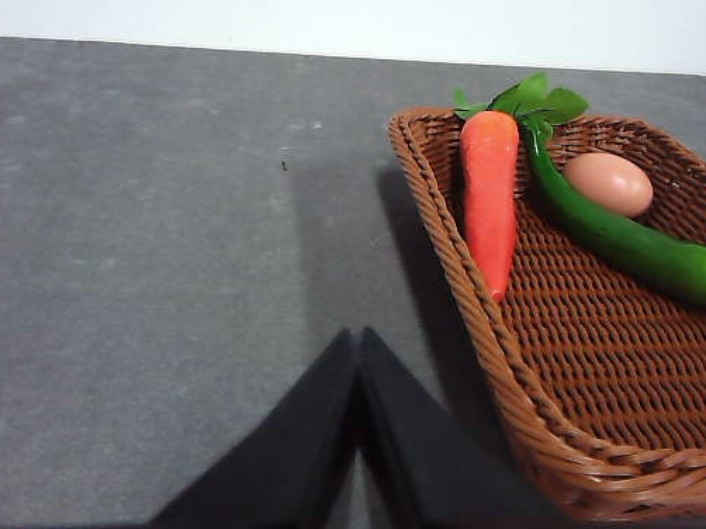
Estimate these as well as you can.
Which vertical edge of the frame is not the closest one to the basket located at [460, 277], left or right? Answer: left
To tow the basket located at [460, 277] toward the nearer side edge of the picture, do you pull it right? Answer: yes
If the long green pepper located at [622, 241] were pushed a little toward the right edge of the frame, would it get farther from the centre? Answer: yes
